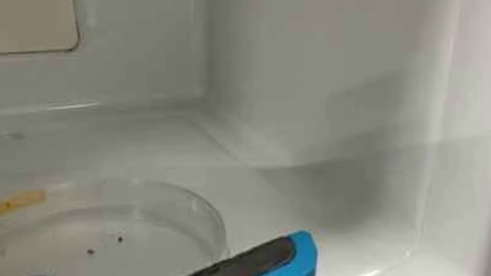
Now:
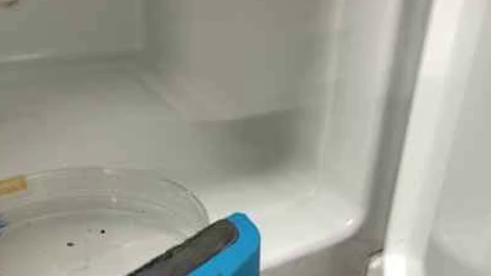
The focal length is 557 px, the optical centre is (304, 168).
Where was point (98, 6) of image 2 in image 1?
[159, 51]
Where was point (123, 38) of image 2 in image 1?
[183, 85]
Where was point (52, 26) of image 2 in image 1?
[111, 71]
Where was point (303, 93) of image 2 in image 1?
[395, 136]
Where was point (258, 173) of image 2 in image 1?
[338, 230]
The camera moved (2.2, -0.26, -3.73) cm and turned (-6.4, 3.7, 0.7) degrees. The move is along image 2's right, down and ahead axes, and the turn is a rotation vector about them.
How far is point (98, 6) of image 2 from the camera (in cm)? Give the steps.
Same point in image 1: (159, 51)
Lens distortion: small
Corrected for the turn = (159, 51) rotated by (6.4, -3.7, -0.7) degrees = (113, -17)
Shift in y = -17 - 6 = -23 px
Pixels from centre = -17 - 168 = -185 px
Depth = (focal length * move down - pixels from centre * move ahead) / shift = (557 * (-0.26) - (-185) * (-3.73)) / (-23) = (-144.82 - 690.05) / (-23) = -834.87 / (-23) = 36.3 cm
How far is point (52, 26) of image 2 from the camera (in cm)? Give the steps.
Same point in image 1: (111, 71)
Lens distortion: small
Corrected for the turn = (111, 71) rotated by (6.4, -3.7, -0.7) degrees = (62, 5)
Shift in y = 5 - 26 = -21 px
Pixels from centre = 5 - 168 = -163 px
Depth = (focal length * move down - pixels from centre * move ahead) / shift = (557 * (-0.26) - (-163) * (-3.73)) / (-21) = (-144.82 - 607.99) / (-21) = -752.81 / (-21) = 35.8 cm
